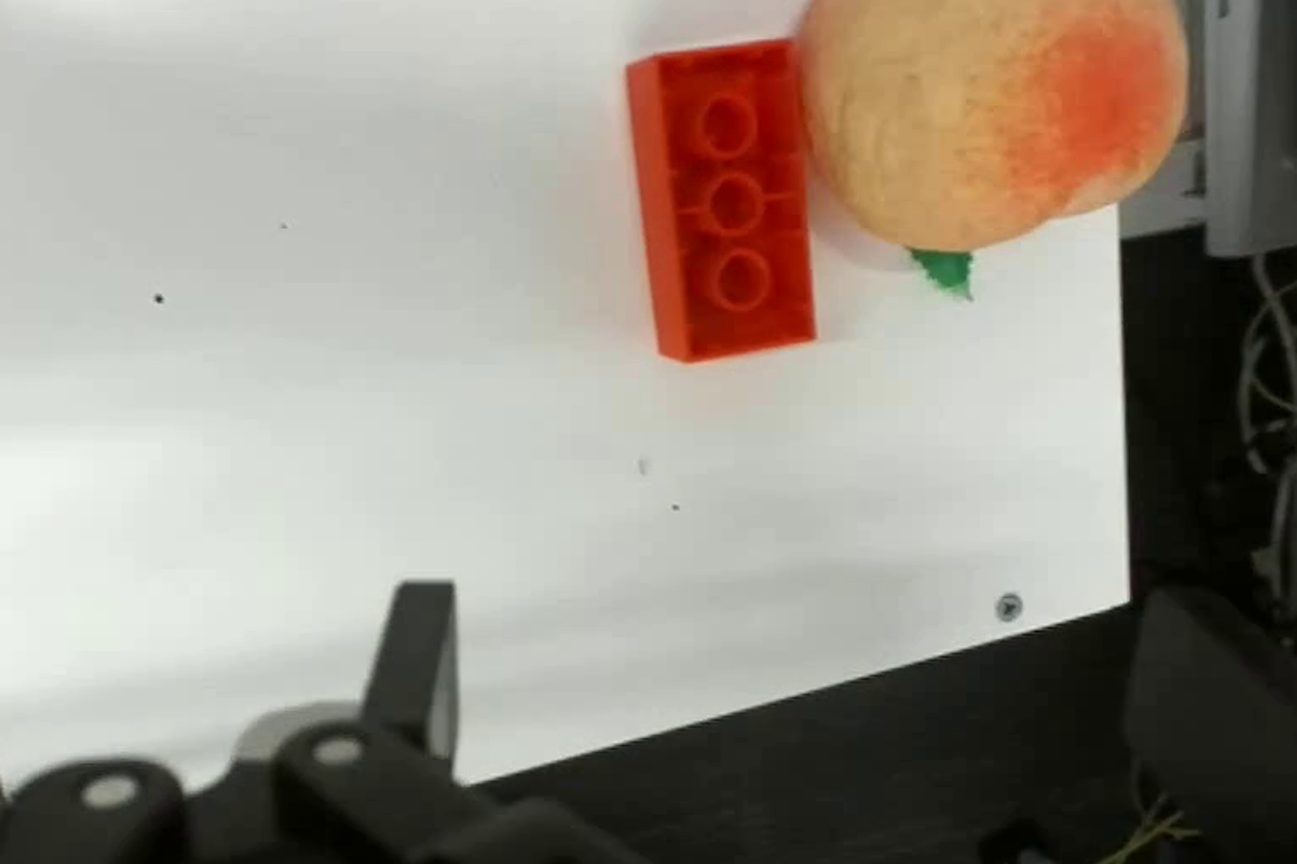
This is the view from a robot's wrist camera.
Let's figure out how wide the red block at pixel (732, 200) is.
36 mm
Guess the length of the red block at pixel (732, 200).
65 mm
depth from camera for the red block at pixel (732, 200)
277 mm
